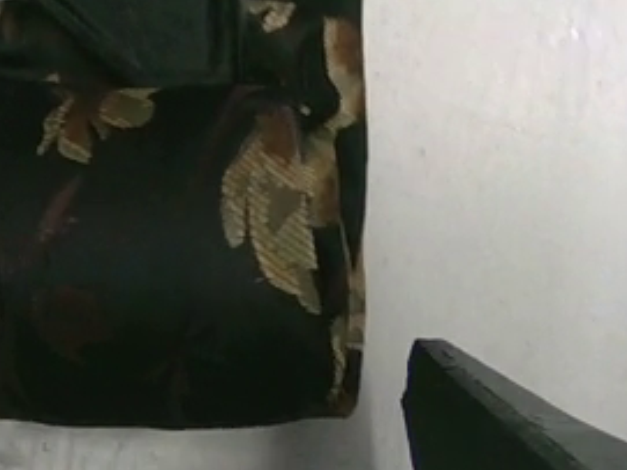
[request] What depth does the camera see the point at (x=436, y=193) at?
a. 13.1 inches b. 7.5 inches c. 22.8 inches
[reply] b.
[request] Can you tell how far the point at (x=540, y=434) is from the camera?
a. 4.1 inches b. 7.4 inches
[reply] a.
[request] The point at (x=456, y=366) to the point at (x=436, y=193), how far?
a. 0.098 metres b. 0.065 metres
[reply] b.
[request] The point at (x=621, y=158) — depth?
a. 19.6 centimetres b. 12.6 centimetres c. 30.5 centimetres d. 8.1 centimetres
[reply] a.
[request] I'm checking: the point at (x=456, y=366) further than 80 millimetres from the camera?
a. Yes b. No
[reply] a.
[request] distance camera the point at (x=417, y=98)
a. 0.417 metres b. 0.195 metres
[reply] b.
